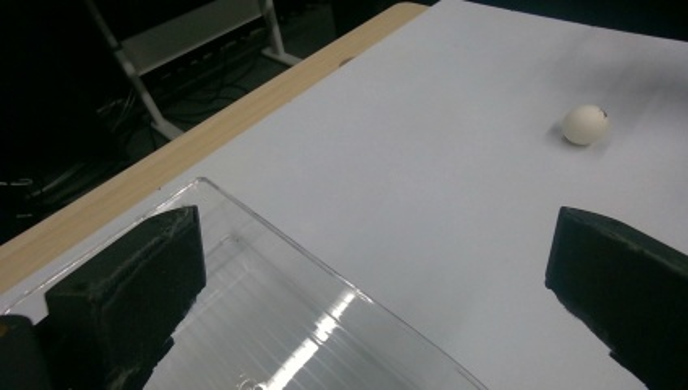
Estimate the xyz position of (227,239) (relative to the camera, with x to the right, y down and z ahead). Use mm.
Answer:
(-113, 44, 344)

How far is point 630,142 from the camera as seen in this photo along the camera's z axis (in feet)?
1.21

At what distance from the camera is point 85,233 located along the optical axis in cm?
39.8

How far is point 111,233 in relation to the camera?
1.233 ft

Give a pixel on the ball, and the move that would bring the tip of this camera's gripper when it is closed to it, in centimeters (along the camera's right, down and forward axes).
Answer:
[586,124], offset (23.1, -7.8, 23.3)

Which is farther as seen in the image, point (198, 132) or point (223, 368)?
point (198, 132)

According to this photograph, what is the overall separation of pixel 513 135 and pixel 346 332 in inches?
11.23

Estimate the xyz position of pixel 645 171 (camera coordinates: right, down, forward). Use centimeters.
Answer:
(29.5, -2.3, 34.3)

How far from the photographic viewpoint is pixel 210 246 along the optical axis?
1.120 ft

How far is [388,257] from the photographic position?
0.31 meters

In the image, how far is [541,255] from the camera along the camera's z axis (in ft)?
0.97

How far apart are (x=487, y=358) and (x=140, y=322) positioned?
0.833ft

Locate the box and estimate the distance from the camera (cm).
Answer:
(309, 324), 27.9 cm

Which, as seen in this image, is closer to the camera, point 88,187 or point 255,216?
point 255,216

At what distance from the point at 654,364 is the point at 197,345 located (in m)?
0.29

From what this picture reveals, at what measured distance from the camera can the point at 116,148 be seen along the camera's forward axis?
133.3 cm

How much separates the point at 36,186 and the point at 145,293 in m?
1.74

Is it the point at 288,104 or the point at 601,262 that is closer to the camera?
the point at 601,262

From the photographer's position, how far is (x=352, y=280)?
0.30 metres
